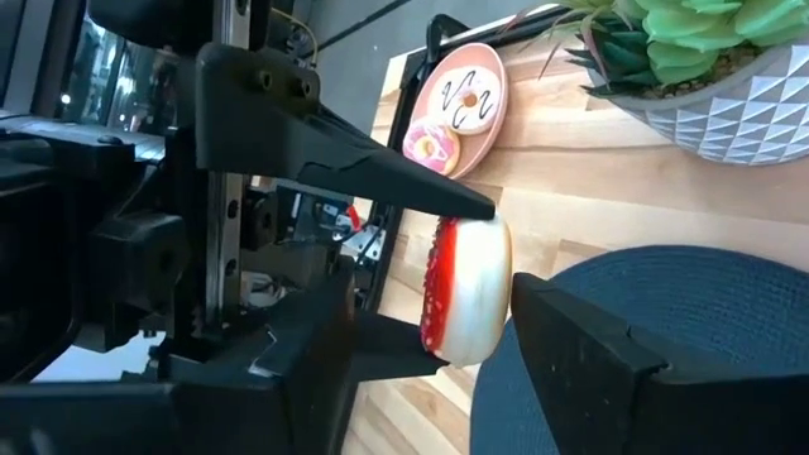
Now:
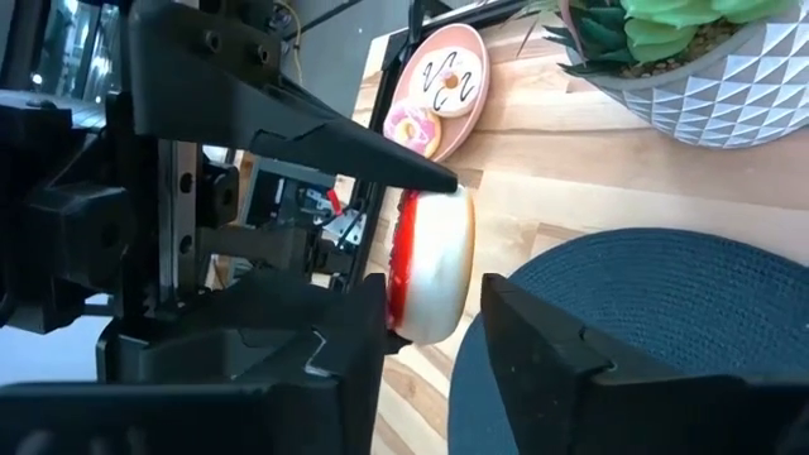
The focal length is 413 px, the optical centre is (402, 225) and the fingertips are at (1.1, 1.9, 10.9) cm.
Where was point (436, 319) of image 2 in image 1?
[476, 342]
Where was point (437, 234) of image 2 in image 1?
[476, 260]
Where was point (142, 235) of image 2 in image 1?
[193, 260]
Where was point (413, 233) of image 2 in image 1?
[454, 259]
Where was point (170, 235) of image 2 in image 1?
[217, 259]
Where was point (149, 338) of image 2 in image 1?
[200, 358]
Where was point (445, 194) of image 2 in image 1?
[483, 221]
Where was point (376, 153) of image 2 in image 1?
[417, 183]
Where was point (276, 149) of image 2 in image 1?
[322, 180]
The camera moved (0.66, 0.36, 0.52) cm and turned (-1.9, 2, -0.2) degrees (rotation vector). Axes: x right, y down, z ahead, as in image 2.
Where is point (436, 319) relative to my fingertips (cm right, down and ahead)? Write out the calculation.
Match in image 1: (476, 342)
Lens distortion: small
Corrected for the turn = (476, 342) rotated by (1.9, -2, 0.2) degrees = (460, 327)
Parallax in x = 460 − 436 = 24 px
Pixels from centre = 460 − 402 = 58 px
Depth = (focal length × move right − pixels from centre × move ahead) ÷ parallax = (413 × 0.66 − 58 × 0.52) ÷ 24 = (272.58 − 30.16) ÷ 24 = 242.42 ÷ 24 = 10.1 cm
Right of the camera = (x − centre x) × depth ÷ focal length = (436 − 402) × 10.1 ÷ 413 = 0.8 cm
Down from the camera = (y − centre y) × depth ÷ focal length = (319 − 225) × 10.1 ÷ 413 = 2.3 cm
From the fingertips = (right, down, depth) − fingertips = (0.8, 2.3, 10.1) − (1.1, 1.9, 10.9) = (-0.3, 0.4, -0.8) cm
Would closing now pinch that exact spot? yes
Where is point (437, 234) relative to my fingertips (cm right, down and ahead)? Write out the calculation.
Match in image 1: (476, 260)
Lens distortion: small
Corrected for the turn = (476, 260) rotated by (1.9, -2, 0.2) degrees = (461, 246)
Parallax in x = 461 − 437 = 24 px
Pixels from centre = 461 − 402 = 59 px
Depth = (focal length × move right − pixels from centre × move ahead) ÷ parallax = (413 × 0.66 − 59 × 0.52) ÷ 24 = (272.58 − 30.68) ÷ 24 = 241.9 ÷ 24 = 10.1 cm
Right of the camera = (x − centre x) × depth ÷ focal length = (437 − 402) × 10.1 ÷ 413 = 0.9 cm
Down from the camera = (y − centre y) × depth ÷ focal length = (234 − 225) × 10.1 ÷ 413 = 0.2 cm
From the fingertips = (right, down, depth) − fingertips = (0.9, 0.2, 10.1) − (1.1, 1.9, 10.9) = (-0.2, -1.7, -0.8) cm
Would closing now pinch that exact spot? no
